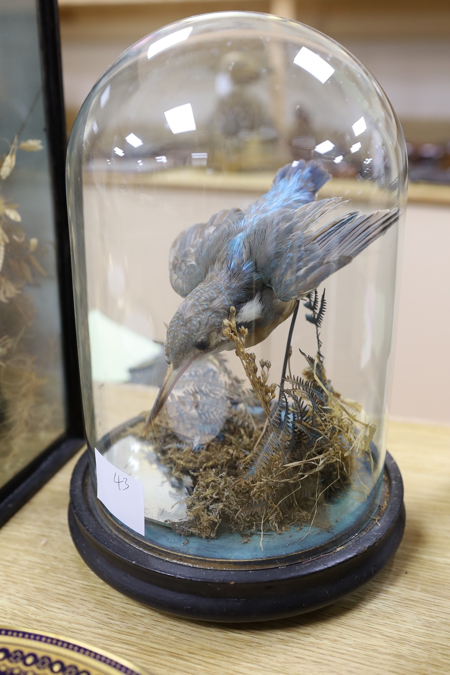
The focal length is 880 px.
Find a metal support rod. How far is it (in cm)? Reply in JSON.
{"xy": [289, 345], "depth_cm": 47.5}
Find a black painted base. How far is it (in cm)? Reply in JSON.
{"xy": [233, 582], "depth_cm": 40.8}
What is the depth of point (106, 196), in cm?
49.7
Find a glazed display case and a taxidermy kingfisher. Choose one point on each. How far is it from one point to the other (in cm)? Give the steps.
Glazed display case: at (237, 319), depth ≈ 44.4 cm
Taxidermy kingfisher: at (259, 264), depth ≈ 44.6 cm
Difference in the image plane ≈ 3.0 cm
Depth difference = 44.6 − 44.4 = 0.2 cm
Total distance = √(difference in the image plane² + depth difference²) = √(3.0² + 0.2²) = 3.0 cm
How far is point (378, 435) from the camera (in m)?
0.485
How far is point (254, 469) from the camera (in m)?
0.439
